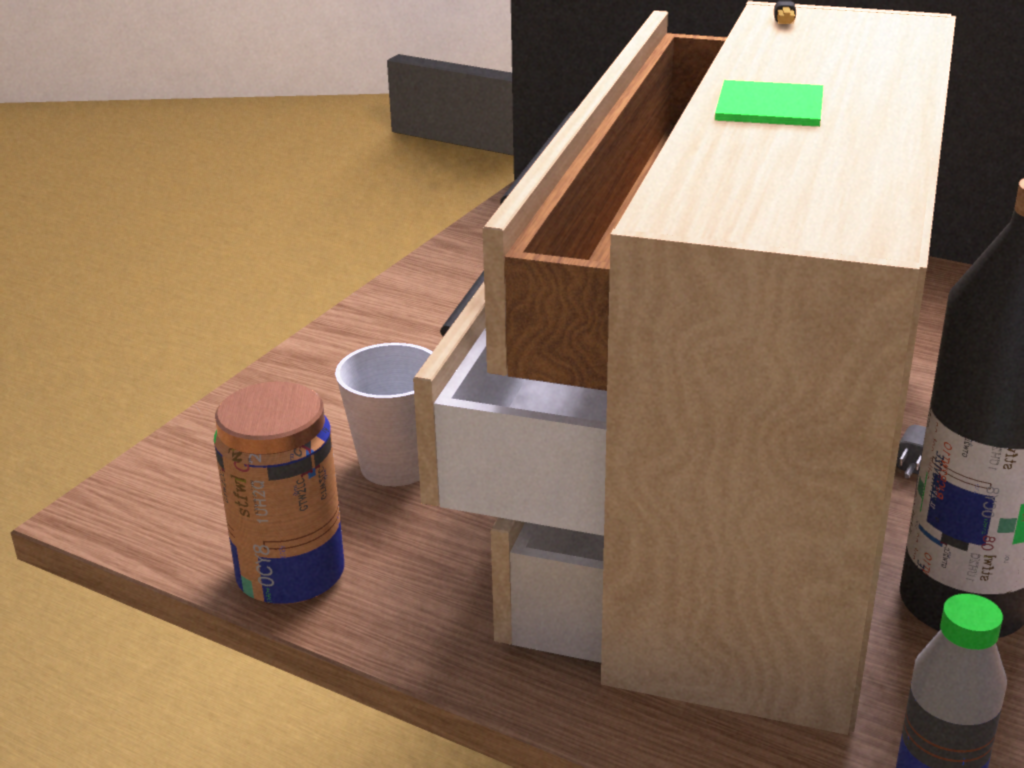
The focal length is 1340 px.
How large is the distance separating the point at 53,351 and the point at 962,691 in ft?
7.290

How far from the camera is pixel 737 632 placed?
824 millimetres

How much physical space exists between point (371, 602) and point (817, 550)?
33.4 centimetres

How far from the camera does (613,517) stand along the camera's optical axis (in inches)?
31.81

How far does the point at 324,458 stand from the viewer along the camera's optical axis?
91.2cm

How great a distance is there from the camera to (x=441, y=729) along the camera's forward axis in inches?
34.52

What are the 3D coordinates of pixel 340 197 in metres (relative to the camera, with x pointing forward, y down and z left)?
(3.241, -0.450, 0.413)

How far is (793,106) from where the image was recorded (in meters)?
0.864

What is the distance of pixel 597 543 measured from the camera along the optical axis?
0.992 metres

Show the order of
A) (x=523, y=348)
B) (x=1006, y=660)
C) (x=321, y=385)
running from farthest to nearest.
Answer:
(x=321, y=385) → (x=1006, y=660) → (x=523, y=348)

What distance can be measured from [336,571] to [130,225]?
2.345 m

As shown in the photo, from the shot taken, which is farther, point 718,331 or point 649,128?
point 649,128

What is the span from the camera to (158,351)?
2.609 meters

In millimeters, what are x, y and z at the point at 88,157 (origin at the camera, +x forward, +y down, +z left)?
(3497, -589, 1101)

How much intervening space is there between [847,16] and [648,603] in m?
0.509

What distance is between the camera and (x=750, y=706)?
0.850 m
